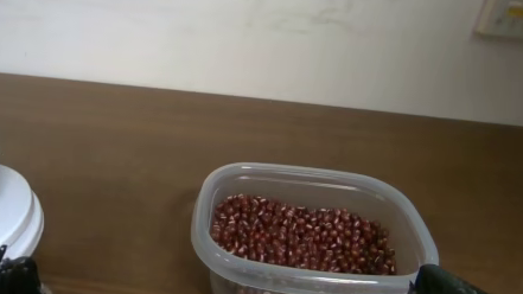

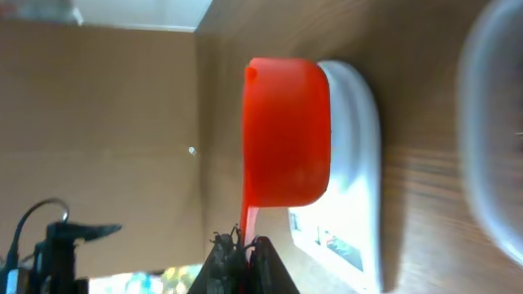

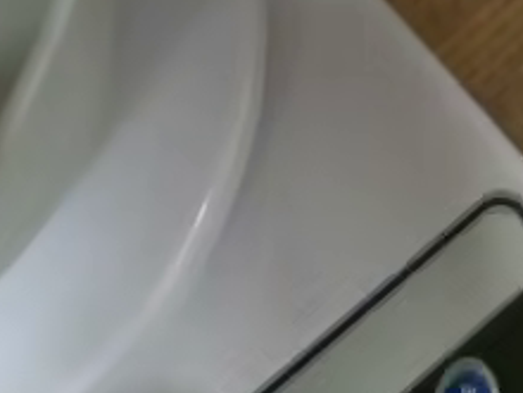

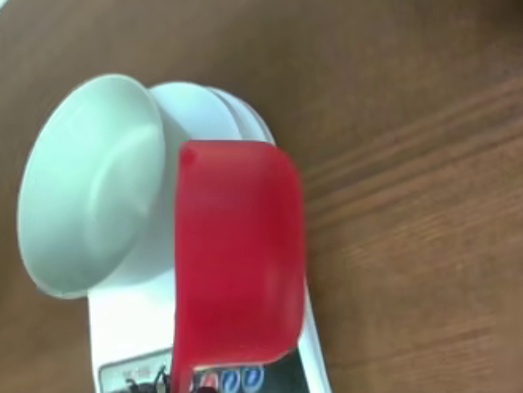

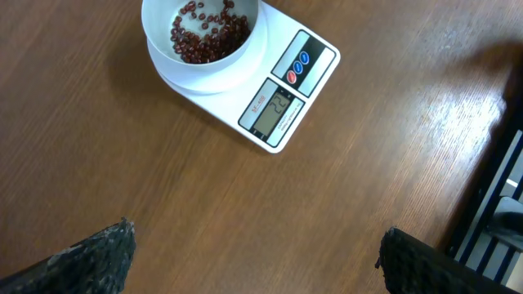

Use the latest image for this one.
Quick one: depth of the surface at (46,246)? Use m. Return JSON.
{"estimate_m": 0.330}
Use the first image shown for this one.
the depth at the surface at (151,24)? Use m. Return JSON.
{"estimate_m": 0.565}
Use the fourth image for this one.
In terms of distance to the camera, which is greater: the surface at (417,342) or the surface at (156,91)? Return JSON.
{"estimate": "surface at (156,91)"}
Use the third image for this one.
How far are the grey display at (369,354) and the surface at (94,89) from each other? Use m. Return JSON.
{"estimate_m": 0.058}
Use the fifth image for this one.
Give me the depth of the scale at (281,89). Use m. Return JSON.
{"estimate_m": 0.321}
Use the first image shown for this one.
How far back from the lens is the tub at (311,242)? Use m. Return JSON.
{"estimate_m": 0.295}
